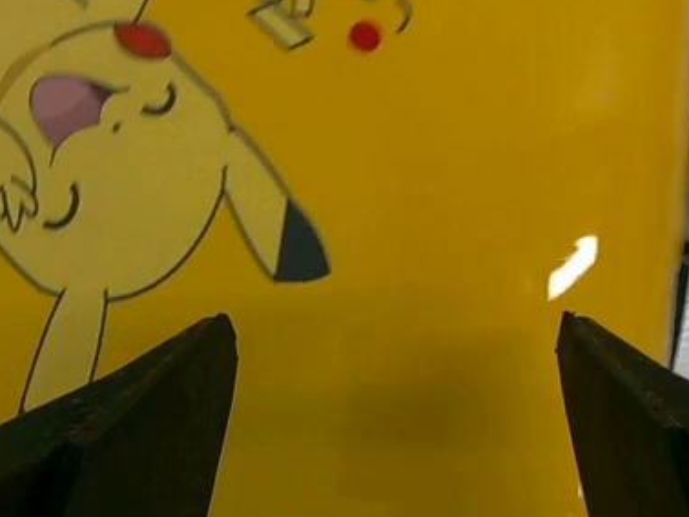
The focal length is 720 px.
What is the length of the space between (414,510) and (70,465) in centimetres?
15.1

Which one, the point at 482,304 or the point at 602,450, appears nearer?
the point at 602,450

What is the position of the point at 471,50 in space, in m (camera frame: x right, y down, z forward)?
(0.040, -0.065, 0.219)

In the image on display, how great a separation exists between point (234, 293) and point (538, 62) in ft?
0.39

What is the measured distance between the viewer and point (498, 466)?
0.21 metres

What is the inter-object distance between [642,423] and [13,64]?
0.24 metres

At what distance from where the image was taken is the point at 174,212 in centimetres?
23.6

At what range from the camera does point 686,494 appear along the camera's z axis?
0.243 feet

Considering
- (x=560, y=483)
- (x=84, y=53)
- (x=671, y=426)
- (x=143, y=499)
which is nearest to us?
(x=671, y=426)

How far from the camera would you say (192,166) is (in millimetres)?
235

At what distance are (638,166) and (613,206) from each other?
15 mm

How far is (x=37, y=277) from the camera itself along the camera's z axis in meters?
0.24

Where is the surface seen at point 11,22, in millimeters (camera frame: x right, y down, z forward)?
(-113, -81, 255)

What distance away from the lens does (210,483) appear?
0.458 ft

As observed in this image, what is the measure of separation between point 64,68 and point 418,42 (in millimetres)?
120

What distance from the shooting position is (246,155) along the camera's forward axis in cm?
23.1

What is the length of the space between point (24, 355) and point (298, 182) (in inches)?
4.15

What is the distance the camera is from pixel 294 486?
223 mm

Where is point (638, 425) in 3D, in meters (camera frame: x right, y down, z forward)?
(0.039, 0.022, 0.091)

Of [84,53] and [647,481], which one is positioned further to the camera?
[84,53]

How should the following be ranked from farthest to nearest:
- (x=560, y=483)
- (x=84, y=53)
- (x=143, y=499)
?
(x=84, y=53) > (x=560, y=483) > (x=143, y=499)

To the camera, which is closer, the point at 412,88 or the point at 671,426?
the point at 671,426

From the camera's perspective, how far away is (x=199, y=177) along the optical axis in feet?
0.77
